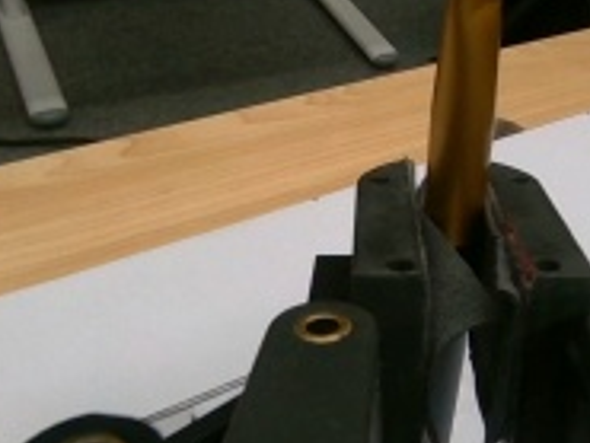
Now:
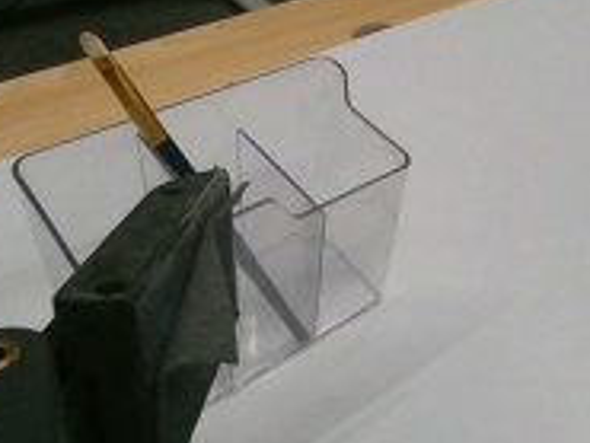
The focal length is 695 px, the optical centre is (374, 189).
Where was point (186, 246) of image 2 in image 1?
on the gripper
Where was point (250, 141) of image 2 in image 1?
hidden
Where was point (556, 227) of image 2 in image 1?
out of view
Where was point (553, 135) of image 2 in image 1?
out of view
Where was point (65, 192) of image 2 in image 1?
out of view
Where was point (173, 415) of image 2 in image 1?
on the gripper
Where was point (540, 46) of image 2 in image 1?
out of view
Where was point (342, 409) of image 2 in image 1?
out of view
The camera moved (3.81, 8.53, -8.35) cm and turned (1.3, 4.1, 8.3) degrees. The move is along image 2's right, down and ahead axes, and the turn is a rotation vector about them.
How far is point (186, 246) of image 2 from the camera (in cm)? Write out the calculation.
Match in image 1: it moves with the camera, so can't triangulate
Estimated depth ≈ 8.2 cm
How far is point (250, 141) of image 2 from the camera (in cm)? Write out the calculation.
Match in image 1: hidden, so can't triangulate
Estimated depth ≈ 27.2 cm
